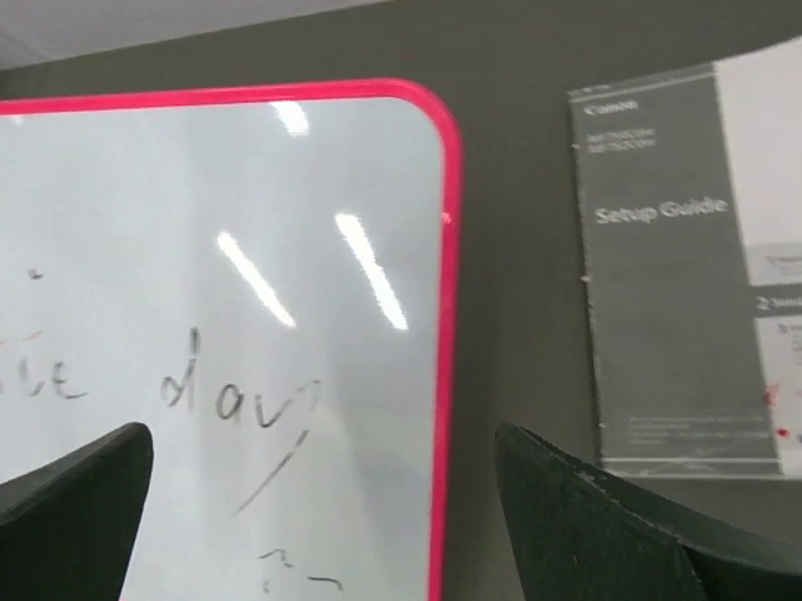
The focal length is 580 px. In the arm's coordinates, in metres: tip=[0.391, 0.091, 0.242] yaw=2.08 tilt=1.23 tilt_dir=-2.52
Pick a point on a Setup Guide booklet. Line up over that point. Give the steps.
Setup Guide booklet: at (691, 155)
Going straight down, the gripper lands at: (401, 486)
Offset right in the picture: about 0.172 m
Offset up in the picture: about 0.207 m
Picture right, in the arm's axes = (cos(yaw), sin(yaw)) = (cos(2.08), sin(2.08)) = (-0.487, 0.873)
Picture up, in the arm's axes = (-sin(yaw), cos(yaw)) = (-0.873, -0.487)
Move = offset right * picture right + offset up * picture up = 0.172 * (-0.487, 0.873) + 0.207 * (-0.873, -0.487) = (-0.264, 0.049) m
Target = tip + move = (0.391, 0.091) + (-0.264, 0.049) = (0.127, 0.140) m
Distance to move = sqrt((-0.264)^2 + 0.049^2) = 0.269 m
Lined up before moving (within 0.02 m)? 0.269 >= 0.02, so no
